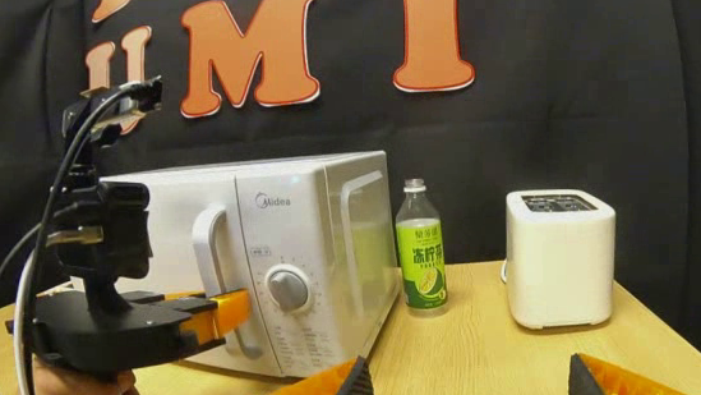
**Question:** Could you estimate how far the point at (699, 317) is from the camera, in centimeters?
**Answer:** Depth: 58.9cm.

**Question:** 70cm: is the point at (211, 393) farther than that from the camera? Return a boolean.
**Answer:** False

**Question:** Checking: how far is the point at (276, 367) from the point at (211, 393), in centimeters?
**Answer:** It comes to 9.3cm.

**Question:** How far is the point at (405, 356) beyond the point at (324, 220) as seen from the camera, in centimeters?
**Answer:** That's about 8.4cm.

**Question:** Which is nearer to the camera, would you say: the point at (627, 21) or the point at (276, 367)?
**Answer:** That would be the point at (276, 367).

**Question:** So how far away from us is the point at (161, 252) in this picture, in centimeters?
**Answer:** About 40.6cm.

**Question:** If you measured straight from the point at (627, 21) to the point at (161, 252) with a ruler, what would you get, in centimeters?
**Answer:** Roughly 92.1cm in a straight line.

